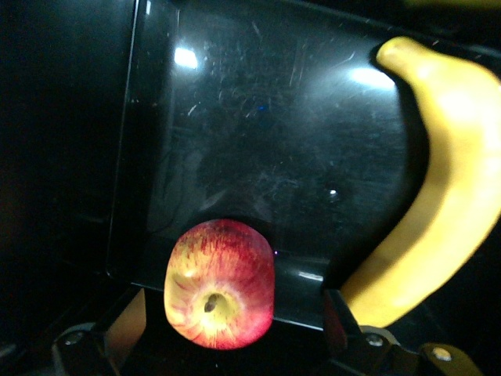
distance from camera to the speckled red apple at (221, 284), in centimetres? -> 16.0 centimetres
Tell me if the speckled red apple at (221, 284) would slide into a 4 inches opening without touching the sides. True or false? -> True
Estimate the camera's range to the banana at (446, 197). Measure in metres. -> 0.172 metres
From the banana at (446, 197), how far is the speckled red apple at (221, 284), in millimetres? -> 136 millimetres
